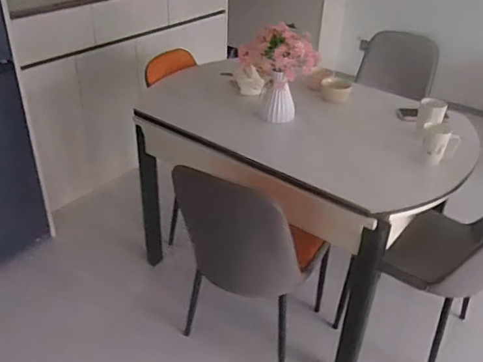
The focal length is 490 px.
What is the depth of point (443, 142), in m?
1.39
